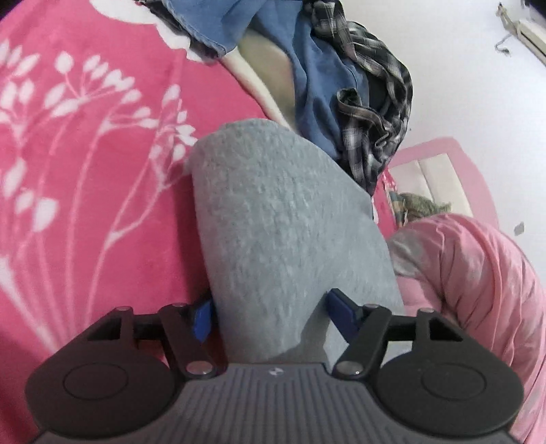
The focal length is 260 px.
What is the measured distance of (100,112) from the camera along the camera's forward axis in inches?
4.43

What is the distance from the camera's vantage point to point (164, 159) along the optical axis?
0.146 m

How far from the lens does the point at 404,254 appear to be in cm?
33.9

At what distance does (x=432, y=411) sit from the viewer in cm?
3.7

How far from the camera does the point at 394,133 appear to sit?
44.0cm

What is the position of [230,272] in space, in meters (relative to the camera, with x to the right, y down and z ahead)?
(-0.021, 0.019, 0.116)

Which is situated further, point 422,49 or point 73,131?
point 422,49

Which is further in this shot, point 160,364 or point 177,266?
point 177,266

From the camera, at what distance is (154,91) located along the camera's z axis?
153mm

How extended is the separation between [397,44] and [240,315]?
180.2 cm

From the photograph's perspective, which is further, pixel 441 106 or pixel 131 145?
pixel 441 106

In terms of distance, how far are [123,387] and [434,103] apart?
70.37 inches

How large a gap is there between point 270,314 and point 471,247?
32.7 cm

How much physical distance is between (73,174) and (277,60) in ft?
0.923

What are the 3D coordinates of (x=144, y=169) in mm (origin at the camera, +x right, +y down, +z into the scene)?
(-79, -37, 132)

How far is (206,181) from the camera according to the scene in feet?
0.420

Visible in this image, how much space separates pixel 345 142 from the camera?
360mm
